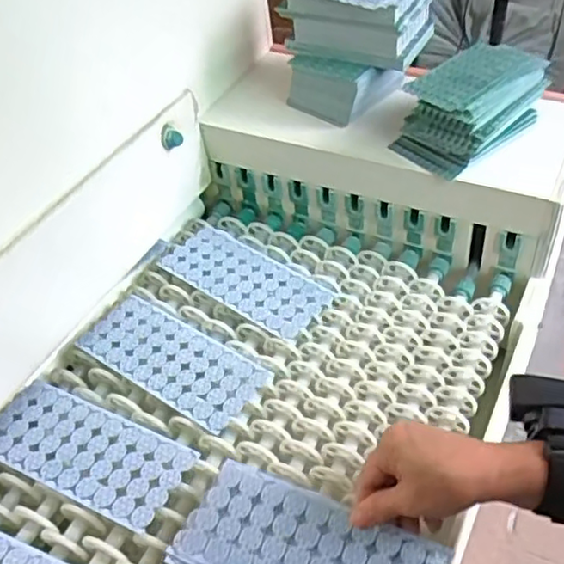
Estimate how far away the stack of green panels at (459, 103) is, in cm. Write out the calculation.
Opposite edges: (398, 154), (540, 57)
True size ≈ 17.9 cm
Size in the image = √((540 - 398)² + (154 - 57)²) = 172 px
Focal length ≈ 650 px
Distance = focal length × true size / size in the image = 650 × 17.9 / 172 = 67.6 cm
